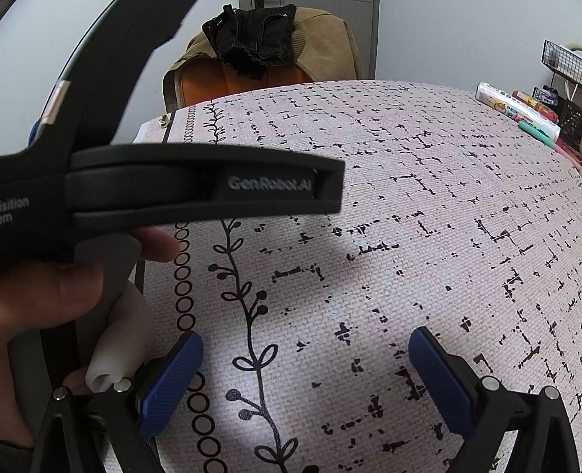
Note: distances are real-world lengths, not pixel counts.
How long would a straight line from the spot at pixel <199, 95> to the spot at pixel <383, 240> be? Around 721 mm
Determine whether the spot at pixel <177, 409> is located at a distance greater than 50 mm from the camera. Return a boolean. True
Of the spot at pixel <383, 240> and the spot at pixel <256, 60>, which lies nearer to the camera? The spot at pixel <383, 240>
